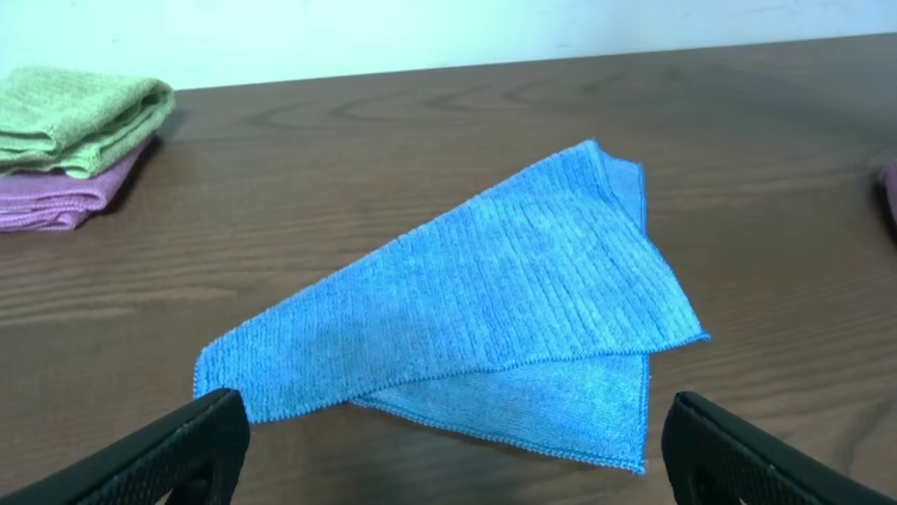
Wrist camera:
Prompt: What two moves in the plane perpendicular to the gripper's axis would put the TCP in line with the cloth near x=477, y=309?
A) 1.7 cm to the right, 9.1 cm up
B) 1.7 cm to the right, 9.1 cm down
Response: B)

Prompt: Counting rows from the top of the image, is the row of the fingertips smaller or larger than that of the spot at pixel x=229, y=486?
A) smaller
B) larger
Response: A)

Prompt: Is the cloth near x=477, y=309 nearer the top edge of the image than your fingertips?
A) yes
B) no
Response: A)

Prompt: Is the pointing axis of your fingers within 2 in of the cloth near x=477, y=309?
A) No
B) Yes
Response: A)

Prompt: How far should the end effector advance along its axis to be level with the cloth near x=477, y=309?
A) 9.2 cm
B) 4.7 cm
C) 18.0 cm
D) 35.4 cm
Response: C)

